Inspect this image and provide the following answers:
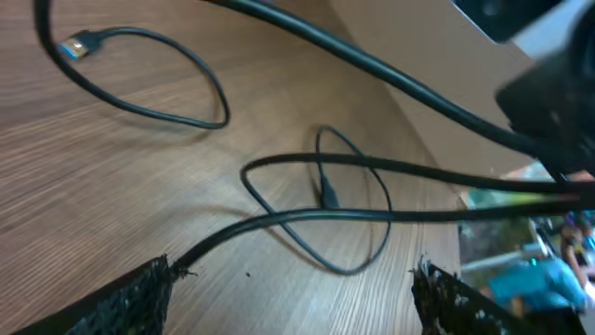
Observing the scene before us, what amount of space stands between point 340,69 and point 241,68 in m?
0.306

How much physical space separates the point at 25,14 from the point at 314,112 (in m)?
0.331

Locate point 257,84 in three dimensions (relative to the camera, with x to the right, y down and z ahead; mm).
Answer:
(-52, -106, 381)

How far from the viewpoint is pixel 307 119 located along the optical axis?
0.434 m

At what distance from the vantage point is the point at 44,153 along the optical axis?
18.4cm

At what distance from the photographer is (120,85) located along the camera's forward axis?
9.52 inches

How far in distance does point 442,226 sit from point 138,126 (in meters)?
0.629

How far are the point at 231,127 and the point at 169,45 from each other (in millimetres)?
101

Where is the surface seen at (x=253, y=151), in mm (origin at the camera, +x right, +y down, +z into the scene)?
(-48, -18, 323)

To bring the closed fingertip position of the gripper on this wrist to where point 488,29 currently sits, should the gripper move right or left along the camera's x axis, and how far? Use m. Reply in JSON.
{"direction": "right", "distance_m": 0.106}

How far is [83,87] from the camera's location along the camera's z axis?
218mm

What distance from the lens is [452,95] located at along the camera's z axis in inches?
29.95

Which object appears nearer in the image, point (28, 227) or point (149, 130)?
point (28, 227)

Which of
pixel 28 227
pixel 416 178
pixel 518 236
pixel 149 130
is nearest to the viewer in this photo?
pixel 28 227

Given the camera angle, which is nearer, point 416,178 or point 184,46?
point 184,46

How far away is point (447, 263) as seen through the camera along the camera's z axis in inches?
22.97

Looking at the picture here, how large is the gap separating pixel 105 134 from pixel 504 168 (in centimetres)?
89.7

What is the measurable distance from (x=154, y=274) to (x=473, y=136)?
872 mm

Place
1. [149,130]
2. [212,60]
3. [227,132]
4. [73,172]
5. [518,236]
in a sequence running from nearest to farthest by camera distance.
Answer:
[73,172] < [149,130] < [227,132] < [212,60] < [518,236]

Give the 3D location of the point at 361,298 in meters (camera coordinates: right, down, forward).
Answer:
(0.073, 0.149, 0.345)

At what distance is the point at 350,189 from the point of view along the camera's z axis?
0.436 meters

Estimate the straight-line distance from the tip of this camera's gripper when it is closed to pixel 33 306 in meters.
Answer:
0.150

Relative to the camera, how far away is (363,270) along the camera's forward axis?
0.374m

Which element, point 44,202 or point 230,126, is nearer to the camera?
point 44,202

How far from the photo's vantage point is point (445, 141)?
0.824 metres

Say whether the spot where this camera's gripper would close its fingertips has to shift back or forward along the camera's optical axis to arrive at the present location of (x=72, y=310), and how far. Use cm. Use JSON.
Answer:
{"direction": "back", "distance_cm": 3.5}

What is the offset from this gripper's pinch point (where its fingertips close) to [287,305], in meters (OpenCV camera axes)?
(-0.008, 0.088, 0.171)
